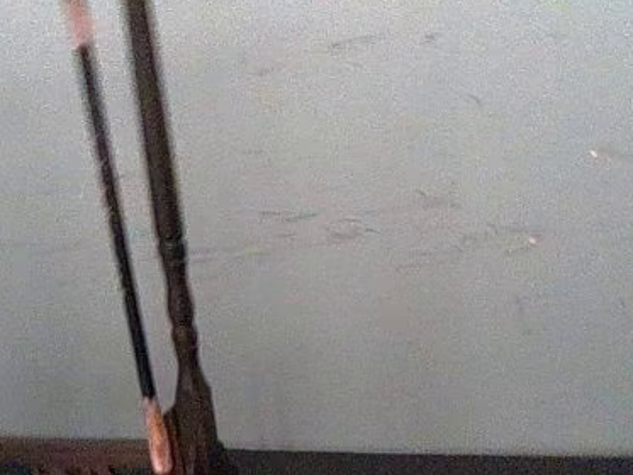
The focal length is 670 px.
**Question:** Can you tell if pixel 80,253 is more than 30 inches away from the camera?
Options: Yes | No
**Answer:** No

**Question:** Depth reading at pixel 408,258?
Options: 33.5 inches | 17.9 inches
**Answer:** 17.9 inches

**Question:** Compute the depth of pixel 43,241 in camera coordinates.
Options: 29.7 inches | 43.9 inches | 13.7 inches | 20.2 inches
**Answer:** 20.2 inches

**Question:** Compare pixel 486,306 with pixel 172,297: which one is closer to the camera?
Options: pixel 486,306 | pixel 172,297
**Answer:** pixel 172,297

**Question:** Depth-wise, pixel 323,380 or pixel 588,177: which comes first?
Options: pixel 323,380 | pixel 588,177
**Answer:** pixel 588,177

